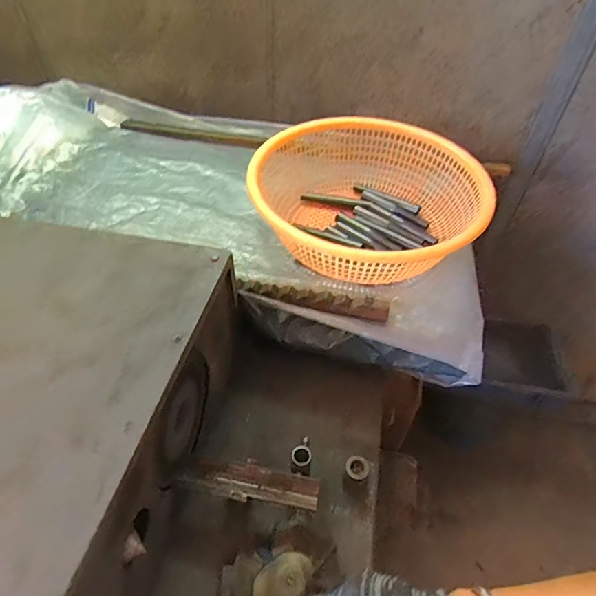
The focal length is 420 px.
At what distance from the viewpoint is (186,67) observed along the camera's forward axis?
0.977 metres

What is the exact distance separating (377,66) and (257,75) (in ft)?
0.879

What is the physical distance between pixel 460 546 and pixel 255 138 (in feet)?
3.927

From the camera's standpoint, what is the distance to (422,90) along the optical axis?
0.930 m

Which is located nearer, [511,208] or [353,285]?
[353,285]

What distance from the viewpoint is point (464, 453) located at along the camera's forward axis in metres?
1.450

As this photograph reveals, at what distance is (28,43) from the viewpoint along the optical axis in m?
0.994

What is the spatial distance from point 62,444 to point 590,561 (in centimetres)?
158.2

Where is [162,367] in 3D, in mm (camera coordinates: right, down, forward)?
(-152, 78, 474)

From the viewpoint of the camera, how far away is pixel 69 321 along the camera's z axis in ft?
1.676

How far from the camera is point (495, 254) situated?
1330 mm

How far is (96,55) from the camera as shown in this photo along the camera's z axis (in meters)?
0.998

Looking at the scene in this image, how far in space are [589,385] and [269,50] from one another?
1.391 meters

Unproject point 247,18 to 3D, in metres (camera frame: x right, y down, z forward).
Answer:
(-0.104, -0.575, 0.870)

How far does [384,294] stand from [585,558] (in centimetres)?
123.1

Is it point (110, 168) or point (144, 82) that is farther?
point (144, 82)

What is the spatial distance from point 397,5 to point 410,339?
2.022 ft

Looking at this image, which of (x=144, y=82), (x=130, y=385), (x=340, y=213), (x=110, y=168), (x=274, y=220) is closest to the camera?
(x=130, y=385)

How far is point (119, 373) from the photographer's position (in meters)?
0.471

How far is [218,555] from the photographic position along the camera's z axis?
0.544 metres

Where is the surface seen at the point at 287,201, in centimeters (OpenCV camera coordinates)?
(-2.1, -18.7, 81.6)

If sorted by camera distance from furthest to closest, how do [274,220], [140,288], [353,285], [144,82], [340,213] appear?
[144,82], [340,213], [353,285], [274,220], [140,288]

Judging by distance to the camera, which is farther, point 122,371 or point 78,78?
point 78,78
